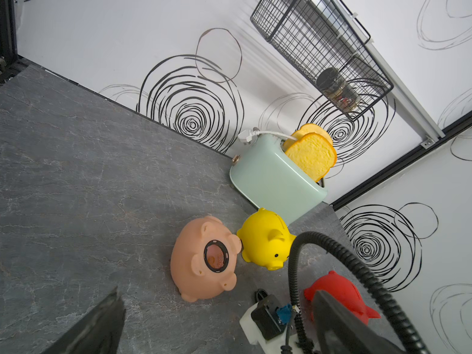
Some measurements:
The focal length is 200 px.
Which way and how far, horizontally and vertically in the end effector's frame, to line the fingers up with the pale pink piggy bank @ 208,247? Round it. It's 1 inch left and 5 inches down in the gripper's frame.
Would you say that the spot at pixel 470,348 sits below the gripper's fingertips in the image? Yes.
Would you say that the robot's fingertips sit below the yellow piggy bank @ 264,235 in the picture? Yes.
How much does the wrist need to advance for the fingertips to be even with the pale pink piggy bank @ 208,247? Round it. 7 inches in the pointing direction.
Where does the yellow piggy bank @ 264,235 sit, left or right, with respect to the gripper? That's right.
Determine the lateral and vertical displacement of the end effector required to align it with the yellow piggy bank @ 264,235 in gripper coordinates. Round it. Aligning the claw with the yellow piggy bank @ 264,235 in gripper coordinates takes 4 inches right and 7 inches down.
